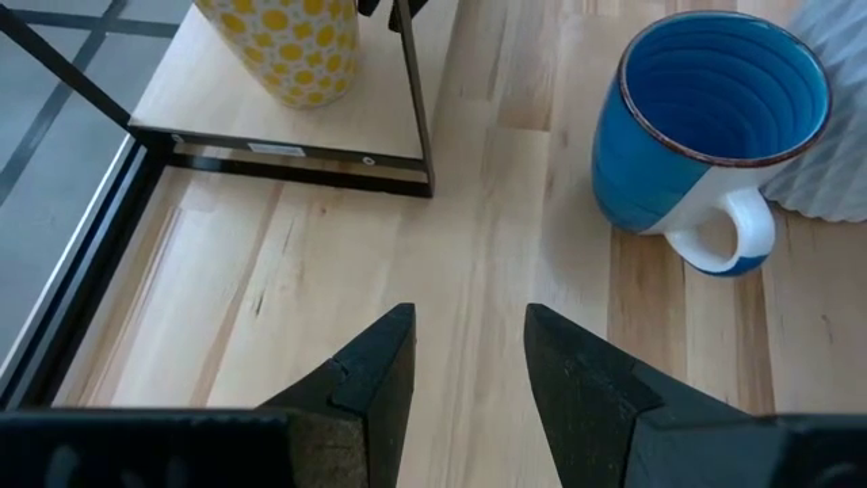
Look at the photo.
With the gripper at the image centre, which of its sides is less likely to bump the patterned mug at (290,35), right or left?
right
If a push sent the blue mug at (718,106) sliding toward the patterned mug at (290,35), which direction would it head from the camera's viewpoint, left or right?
left
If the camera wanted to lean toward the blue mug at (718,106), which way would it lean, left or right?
right
